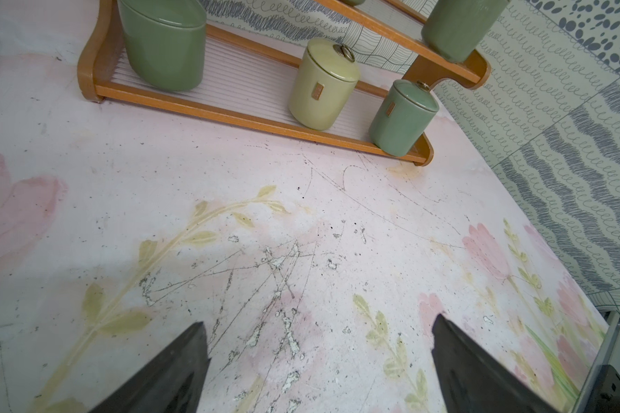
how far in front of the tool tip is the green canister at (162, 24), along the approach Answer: About 20.1 cm
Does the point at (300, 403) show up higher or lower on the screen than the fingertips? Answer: Lower
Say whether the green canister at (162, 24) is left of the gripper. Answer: Yep
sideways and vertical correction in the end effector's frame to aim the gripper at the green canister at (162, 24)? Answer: 14.7 cm to the left, 12.8 cm up
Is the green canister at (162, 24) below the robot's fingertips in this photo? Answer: Nope
